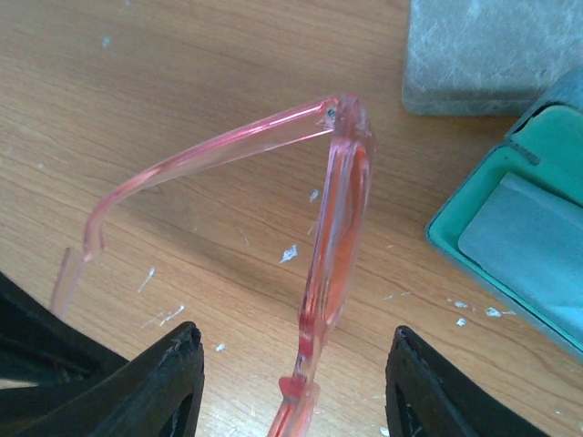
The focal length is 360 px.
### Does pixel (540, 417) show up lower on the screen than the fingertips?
Yes.

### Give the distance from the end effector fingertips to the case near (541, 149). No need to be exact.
Roughly 15 cm.

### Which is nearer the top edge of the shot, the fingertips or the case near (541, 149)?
The case near (541, 149).

